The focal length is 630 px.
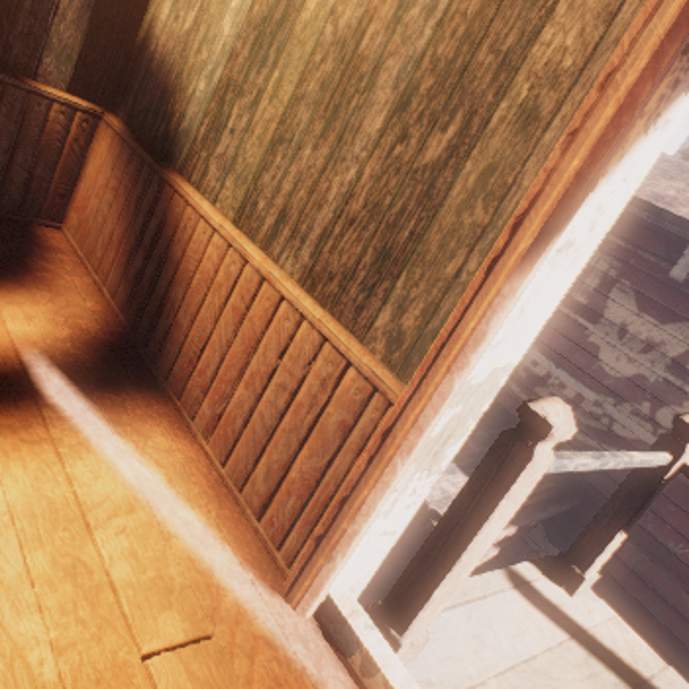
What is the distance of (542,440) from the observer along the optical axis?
2117 millimetres

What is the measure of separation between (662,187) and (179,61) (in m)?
6.31

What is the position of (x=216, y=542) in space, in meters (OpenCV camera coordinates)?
(-0.48, 0.73, 2.31)

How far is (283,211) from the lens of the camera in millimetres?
2616

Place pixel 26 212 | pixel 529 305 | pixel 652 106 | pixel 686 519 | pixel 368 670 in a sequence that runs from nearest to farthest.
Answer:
1. pixel 652 106
2. pixel 529 305
3. pixel 368 670
4. pixel 26 212
5. pixel 686 519

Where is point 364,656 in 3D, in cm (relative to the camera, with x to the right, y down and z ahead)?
(6, 102, 212)

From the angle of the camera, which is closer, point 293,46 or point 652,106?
point 652,106

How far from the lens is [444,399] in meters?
1.92

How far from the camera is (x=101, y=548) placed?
201 centimetres

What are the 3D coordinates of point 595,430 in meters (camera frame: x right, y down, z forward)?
(2.83, 0.96, 7.43)

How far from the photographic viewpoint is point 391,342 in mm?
2162

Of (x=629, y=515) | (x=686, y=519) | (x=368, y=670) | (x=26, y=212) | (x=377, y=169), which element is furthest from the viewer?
(x=686, y=519)

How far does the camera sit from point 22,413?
7.74 ft

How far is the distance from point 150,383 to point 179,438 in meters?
0.41

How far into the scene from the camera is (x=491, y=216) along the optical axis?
195 centimetres

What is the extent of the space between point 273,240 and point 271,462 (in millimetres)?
921

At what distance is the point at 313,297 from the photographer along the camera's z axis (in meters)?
2.44

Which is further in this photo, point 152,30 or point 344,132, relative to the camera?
point 152,30

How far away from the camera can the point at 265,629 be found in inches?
82.2

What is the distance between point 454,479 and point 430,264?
4.84 metres

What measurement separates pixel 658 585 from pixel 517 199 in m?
6.36

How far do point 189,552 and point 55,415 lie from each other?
80 centimetres

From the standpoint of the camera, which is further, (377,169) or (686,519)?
(686,519)
